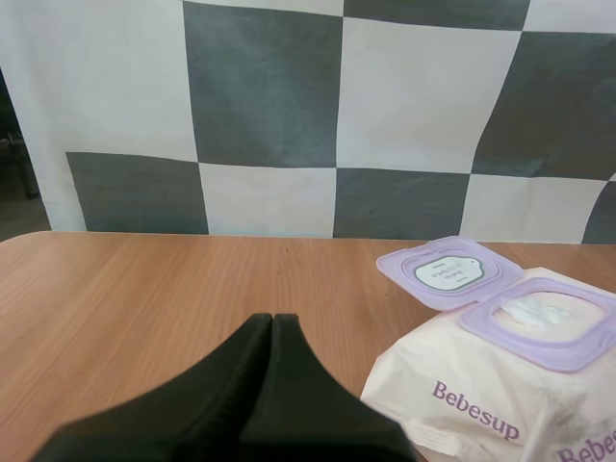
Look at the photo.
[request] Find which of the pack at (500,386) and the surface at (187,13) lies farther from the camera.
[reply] The surface at (187,13) lies farther out.
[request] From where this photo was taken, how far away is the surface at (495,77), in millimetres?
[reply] It's about 348 mm away.
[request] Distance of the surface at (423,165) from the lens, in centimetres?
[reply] 42.4 cm or so.
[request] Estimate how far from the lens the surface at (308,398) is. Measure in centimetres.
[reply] Depth: 6.7 cm.
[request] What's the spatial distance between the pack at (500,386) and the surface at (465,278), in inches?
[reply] It's about 3.8 in.
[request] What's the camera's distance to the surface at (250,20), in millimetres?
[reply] 351 mm, roughly.
